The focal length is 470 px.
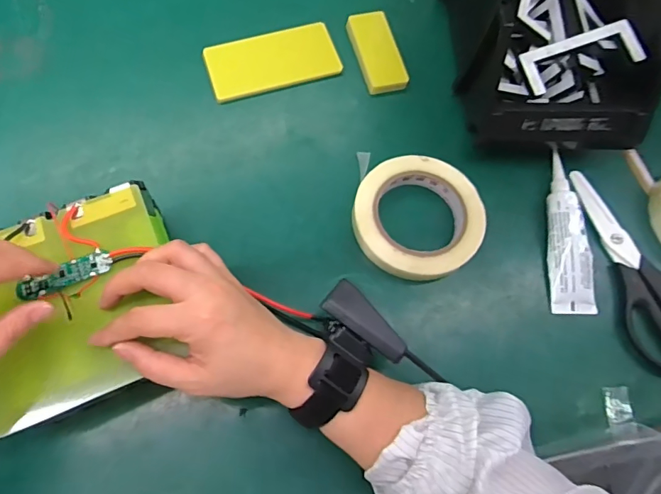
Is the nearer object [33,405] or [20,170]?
[33,405]

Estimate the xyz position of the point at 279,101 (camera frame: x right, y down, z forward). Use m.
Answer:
(-0.054, -0.151, 0.472)

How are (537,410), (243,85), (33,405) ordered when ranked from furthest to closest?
(243,85) > (537,410) > (33,405)

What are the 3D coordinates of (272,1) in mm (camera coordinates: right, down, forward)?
(-67, -283, 520)

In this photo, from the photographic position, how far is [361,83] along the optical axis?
0.490 metres

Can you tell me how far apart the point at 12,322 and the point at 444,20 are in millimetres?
510

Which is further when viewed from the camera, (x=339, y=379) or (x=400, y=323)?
(x=400, y=323)

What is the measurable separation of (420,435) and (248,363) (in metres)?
0.121

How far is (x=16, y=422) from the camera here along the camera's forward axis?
11.61 inches

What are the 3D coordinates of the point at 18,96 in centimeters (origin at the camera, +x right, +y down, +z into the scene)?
(-32.2, -15.6, 45.1)

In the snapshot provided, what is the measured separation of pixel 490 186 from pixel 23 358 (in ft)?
1.361

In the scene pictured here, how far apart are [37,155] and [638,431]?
0.584 m

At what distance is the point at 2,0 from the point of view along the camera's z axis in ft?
1.590

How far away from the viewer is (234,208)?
425mm

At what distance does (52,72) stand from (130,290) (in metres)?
0.309

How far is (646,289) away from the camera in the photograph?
1.402ft

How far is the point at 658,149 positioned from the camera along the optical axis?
0.502 m

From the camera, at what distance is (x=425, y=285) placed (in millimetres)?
418

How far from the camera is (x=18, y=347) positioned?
30.3 centimetres

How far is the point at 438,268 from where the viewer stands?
40.8 centimetres

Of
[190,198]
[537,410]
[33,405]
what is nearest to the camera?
[33,405]

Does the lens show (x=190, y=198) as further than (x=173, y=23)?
No

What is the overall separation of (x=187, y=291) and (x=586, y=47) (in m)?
0.395
